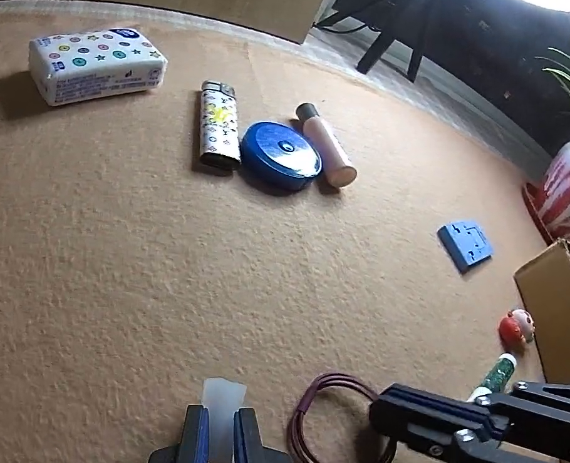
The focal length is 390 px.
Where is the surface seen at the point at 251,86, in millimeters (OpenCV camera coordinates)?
(-22, -115, 288)

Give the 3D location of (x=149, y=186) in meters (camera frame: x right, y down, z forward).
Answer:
(-0.066, -0.024, 0.184)

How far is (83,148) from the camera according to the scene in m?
0.180

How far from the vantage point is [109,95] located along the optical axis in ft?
0.687

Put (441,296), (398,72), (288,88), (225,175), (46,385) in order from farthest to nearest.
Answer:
1. (398,72)
2. (288,88)
3. (441,296)
4. (225,175)
5. (46,385)

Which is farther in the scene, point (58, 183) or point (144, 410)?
point (58, 183)

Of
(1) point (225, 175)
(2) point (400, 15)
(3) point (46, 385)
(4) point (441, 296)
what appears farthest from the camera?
(2) point (400, 15)

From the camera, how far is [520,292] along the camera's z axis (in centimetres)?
32.5

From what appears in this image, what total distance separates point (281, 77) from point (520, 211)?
362 mm

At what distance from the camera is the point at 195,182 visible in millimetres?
200

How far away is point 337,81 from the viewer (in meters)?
0.375

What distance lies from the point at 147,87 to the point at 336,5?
1.241 feet

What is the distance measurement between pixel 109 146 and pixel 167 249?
0.233 ft

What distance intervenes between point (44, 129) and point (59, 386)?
0.140 m

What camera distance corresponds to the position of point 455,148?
1.450ft

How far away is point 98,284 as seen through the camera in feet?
0.464

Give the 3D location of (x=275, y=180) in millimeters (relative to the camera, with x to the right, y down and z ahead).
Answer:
(-5, -30, 222)

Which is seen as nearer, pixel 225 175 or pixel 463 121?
pixel 225 175

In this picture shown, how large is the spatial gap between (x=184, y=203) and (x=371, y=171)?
0.161 meters

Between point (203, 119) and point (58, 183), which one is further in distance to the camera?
point (203, 119)

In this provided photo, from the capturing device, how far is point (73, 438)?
0.103 meters

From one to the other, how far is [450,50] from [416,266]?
56.3 centimetres

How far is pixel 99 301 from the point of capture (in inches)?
5.42
